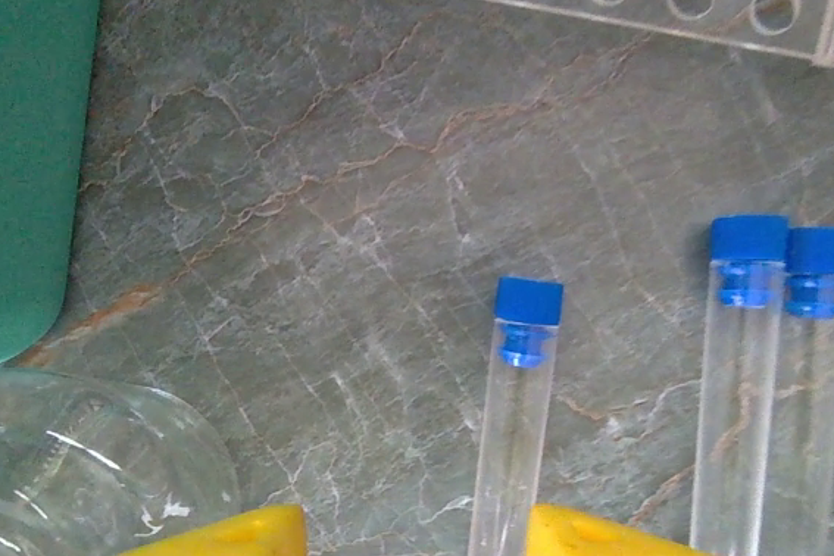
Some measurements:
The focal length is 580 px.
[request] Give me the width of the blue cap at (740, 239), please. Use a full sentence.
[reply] The physical width of the blue cap at (740, 239) comes out to 1.0 cm.
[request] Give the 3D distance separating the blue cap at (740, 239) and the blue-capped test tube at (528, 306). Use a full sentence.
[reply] The distance from the blue cap at (740, 239) to the blue-capped test tube at (528, 306) is 5.0 cm.
